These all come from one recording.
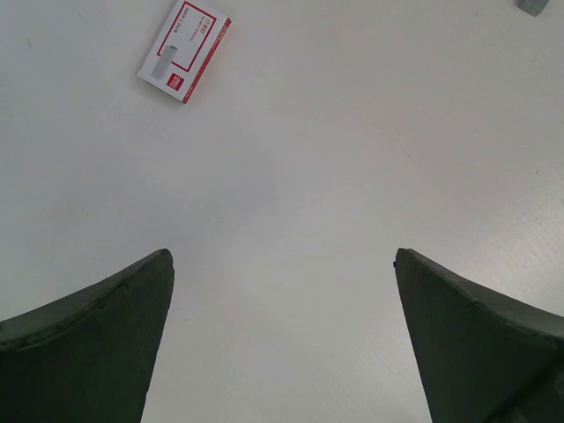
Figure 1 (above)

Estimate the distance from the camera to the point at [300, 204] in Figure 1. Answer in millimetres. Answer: 278 millimetres
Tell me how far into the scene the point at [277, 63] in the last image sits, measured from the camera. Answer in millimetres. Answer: 277 millimetres
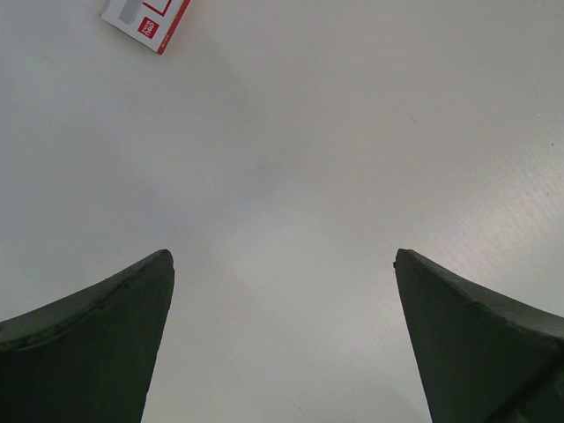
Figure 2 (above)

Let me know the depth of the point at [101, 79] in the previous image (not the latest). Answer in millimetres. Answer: 292 millimetres
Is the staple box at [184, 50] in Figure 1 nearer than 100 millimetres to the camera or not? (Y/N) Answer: N
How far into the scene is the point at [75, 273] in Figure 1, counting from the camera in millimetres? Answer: 300 millimetres
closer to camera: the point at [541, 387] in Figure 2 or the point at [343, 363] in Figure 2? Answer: The point at [541, 387] in Figure 2
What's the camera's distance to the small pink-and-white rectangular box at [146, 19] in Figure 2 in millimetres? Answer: 232 millimetres
